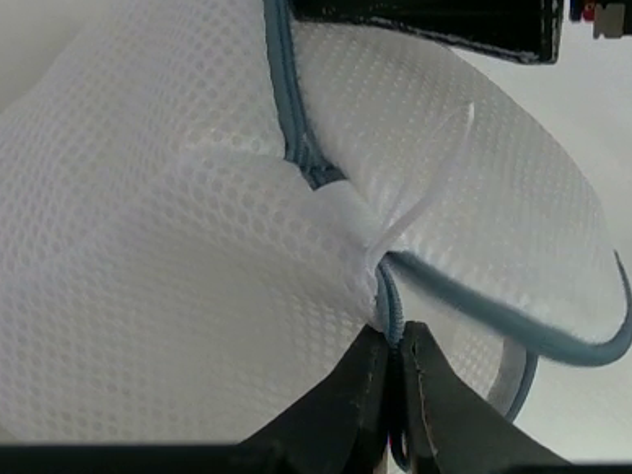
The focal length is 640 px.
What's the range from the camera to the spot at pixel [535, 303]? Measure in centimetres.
14.9 cm.

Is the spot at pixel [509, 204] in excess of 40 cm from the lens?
No.

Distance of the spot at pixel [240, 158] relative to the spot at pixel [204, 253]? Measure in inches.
The distance is about 1.0 in.

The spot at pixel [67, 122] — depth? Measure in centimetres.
Maybe 18.9 cm.

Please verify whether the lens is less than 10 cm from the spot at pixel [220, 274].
No.

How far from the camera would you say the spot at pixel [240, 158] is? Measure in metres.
0.150 m, roughly.

